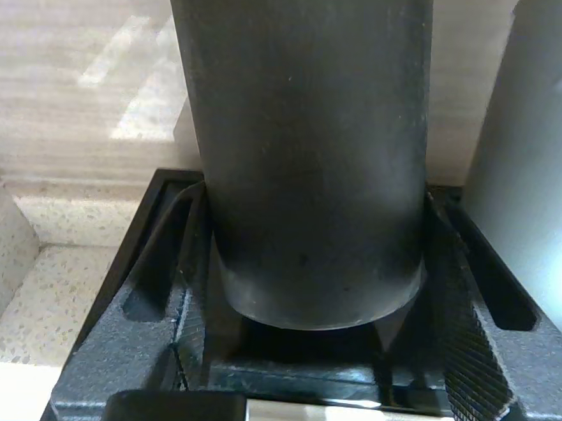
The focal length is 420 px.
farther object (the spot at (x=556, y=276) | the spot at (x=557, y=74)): the spot at (x=556, y=276)
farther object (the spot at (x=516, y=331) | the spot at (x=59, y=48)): the spot at (x=59, y=48)
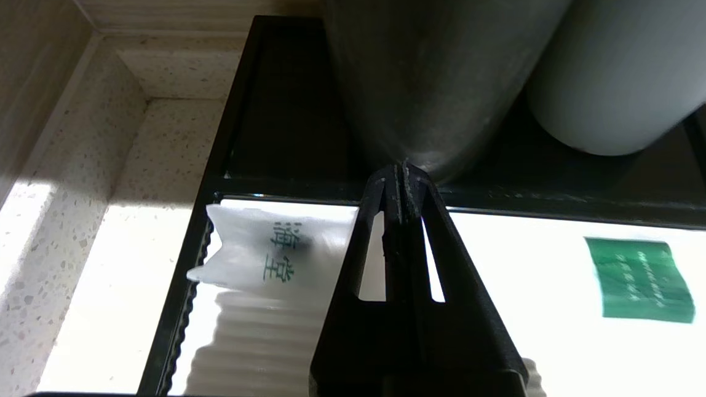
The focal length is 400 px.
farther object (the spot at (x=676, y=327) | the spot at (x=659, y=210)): the spot at (x=659, y=210)
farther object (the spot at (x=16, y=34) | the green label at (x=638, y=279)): the spot at (x=16, y=34)
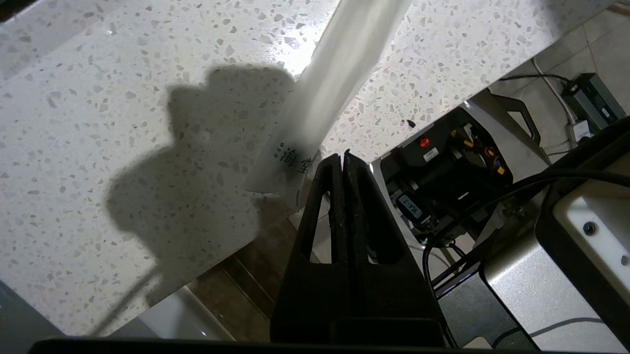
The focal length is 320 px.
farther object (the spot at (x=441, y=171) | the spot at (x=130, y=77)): the spot at (x=441, y=171)
